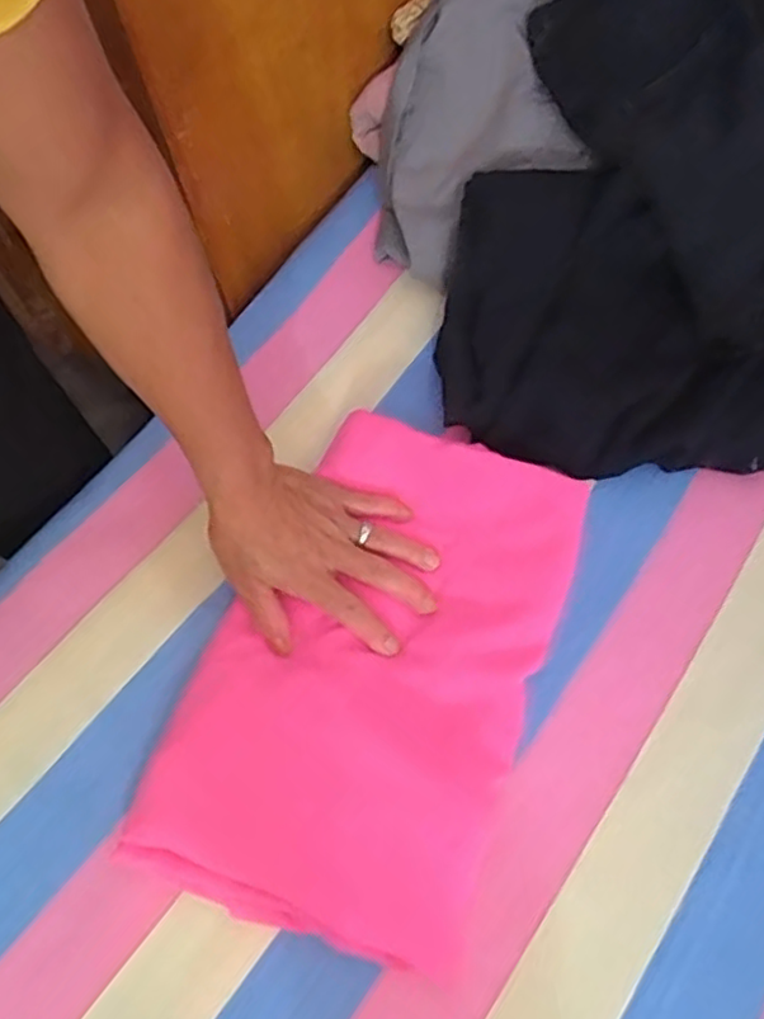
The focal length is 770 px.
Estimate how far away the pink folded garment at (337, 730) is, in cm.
47.4
